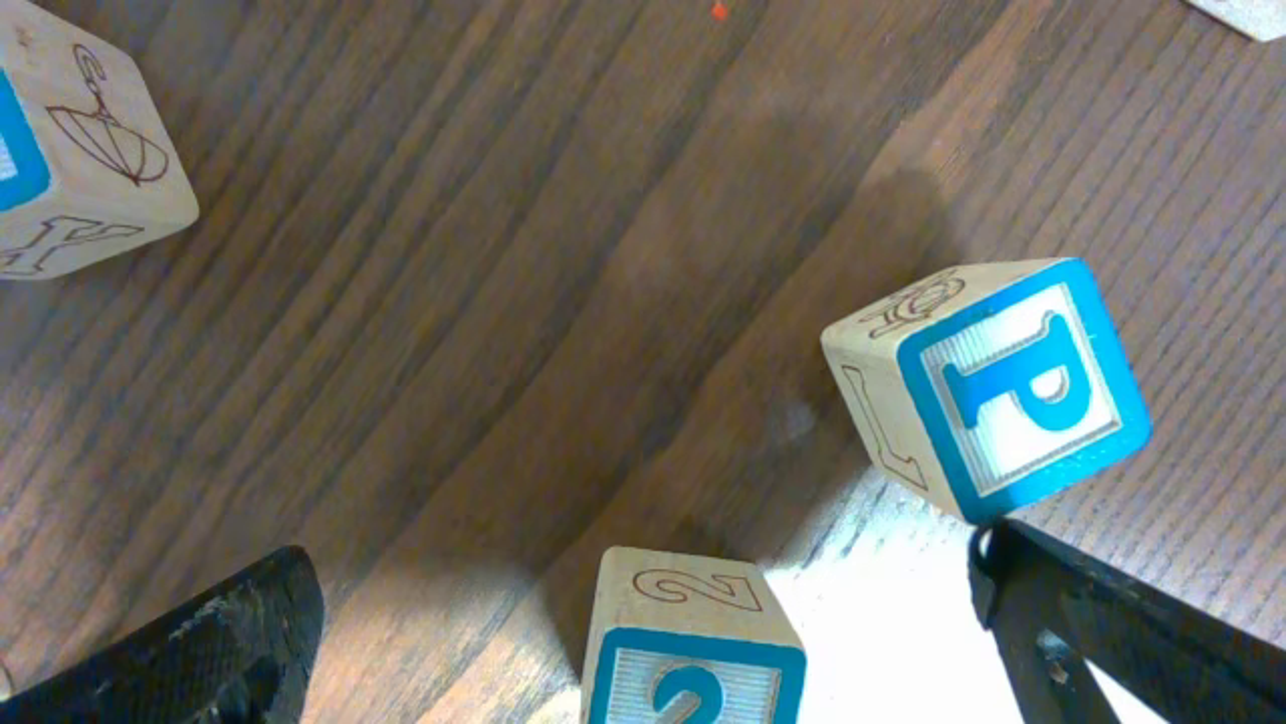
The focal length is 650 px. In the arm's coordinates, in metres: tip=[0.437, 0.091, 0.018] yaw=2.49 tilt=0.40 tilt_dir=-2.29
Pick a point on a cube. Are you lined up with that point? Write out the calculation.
Cube: pixel (95, 192)
Going straight down, the gripper lands at: (635, 598)
Error right in the image ≈ -0.073 m
Error up in the image ≈ 0.058 m
Image right, in the arm's axes = (cos(yaw), sin(yaw)) = (cos(2.49), sin(2.49)) = (-0.795, 0.606)
Image up, in the arm's axes = (-sin(yaw), cos(yaw)) = (-0.606, -0.795)
Move = error right * image right + error up * image up = -0.073 * (-0.795, 0.606) + 0.058 * (-0.606, -0.795) = (0.023, -0.090) m
New position = tip + move = (0.437, 0.091) + (0.023, -0.090) = (0.460, 0.001) m
Length of the move = sqrt(0.023^2 + (-0.090)^2) = 0.093 m
Lined up (within 0.02 m)? 0.093 >= 0.02, so no
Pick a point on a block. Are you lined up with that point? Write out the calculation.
Block: pixel (979, 365)
Going straight down, the gripper lands at: (635, 598)
Error right in the image ≈ 0.047 m
Error up in the image ≈ 0.034 m
Image right, in the arm's axes = (cos(yaw), sin(yaw)) = (cos(2.49), sin(2.49)) = (-0.795, 0.606)
Image up, in the arm's axes = (-sin(yaw), cos(yaw)) = (-0.606, -0.795)
Move = error right * image right + error up * image up = 0.047 * (-0.795, 0.606) + 0.034 * (-0.606, -0.795) = (-0.058, 0.001) m
New position = tip + move = (0.437, 0.091) + (-0.058, 0.001) = (0.379, 0.092) m
Length of the move = sqrt((-0.058)^2 + 0.001^2) = 0.058 m
Lined up (within 0.02 m)? 0.058 >= 0.02, so no
